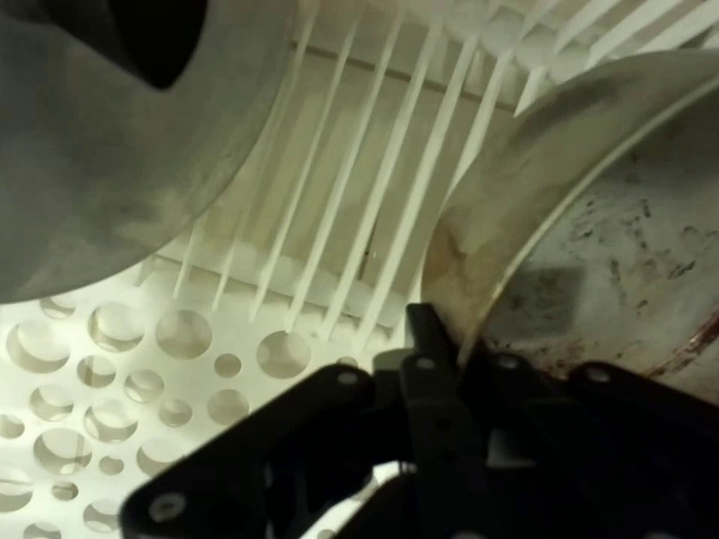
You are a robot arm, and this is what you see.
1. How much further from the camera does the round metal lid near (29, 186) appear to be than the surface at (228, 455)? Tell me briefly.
by 3.2cm
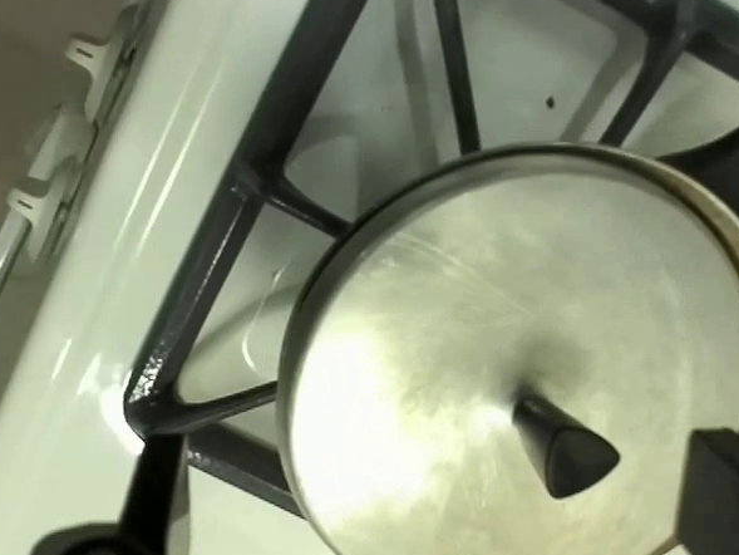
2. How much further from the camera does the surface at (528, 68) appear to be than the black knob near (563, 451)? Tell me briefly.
by 11.5cm
